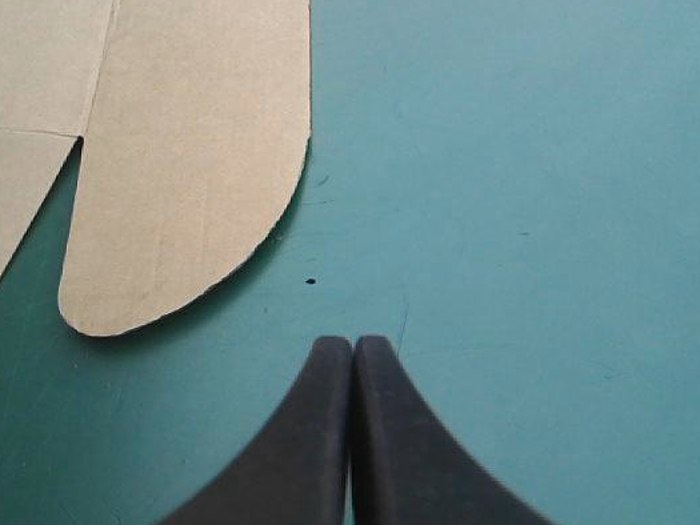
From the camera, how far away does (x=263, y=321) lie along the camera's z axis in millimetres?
256

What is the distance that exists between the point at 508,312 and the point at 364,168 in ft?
0.284

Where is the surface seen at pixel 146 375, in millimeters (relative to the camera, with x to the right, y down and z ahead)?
(-75, 41, 246)

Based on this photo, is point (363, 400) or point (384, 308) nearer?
point (363, 400)

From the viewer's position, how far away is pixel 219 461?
23.5cm

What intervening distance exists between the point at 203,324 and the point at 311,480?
18.6 centimetres

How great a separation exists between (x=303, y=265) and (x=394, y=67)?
0.376 ft

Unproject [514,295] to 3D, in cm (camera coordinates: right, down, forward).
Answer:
(6.5, 1.3, 26.5)

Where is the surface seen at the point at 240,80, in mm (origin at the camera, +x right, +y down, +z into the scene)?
(-52, -86, 306)

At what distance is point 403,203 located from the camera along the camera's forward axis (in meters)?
0.283

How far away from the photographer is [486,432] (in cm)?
24.4

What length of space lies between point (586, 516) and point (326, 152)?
17.2 centimetres

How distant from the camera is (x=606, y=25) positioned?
33.3cm

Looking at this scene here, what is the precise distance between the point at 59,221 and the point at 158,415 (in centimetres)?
9.2

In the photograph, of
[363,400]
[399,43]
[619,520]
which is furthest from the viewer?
[399,43]

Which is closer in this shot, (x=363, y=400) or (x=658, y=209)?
(x=363, y=400)

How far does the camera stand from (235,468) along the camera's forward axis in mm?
79

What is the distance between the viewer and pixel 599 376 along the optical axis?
0.254 metres

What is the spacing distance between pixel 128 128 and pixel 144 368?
0.362ft

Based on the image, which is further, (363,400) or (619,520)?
(619,520)

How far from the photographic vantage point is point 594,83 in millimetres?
316

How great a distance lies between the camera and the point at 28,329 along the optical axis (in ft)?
0.822

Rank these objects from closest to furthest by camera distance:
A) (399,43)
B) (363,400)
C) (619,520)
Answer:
(363,400), (619,520), (399,43)
